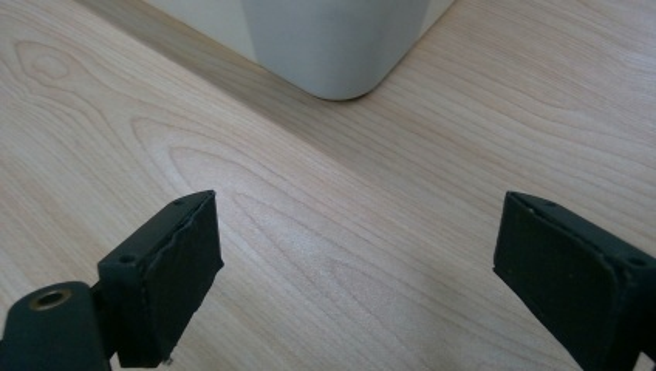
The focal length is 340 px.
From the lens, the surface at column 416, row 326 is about 11.6 cm away.
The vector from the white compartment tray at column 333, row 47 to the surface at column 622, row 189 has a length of 13.5 cm.
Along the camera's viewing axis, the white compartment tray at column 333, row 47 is 13.0 cm out.
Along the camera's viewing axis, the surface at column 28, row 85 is 17.2 cm out.
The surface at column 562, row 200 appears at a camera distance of 13.9 cm.
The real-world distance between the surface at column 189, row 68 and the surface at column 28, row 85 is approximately 8.2 cm.
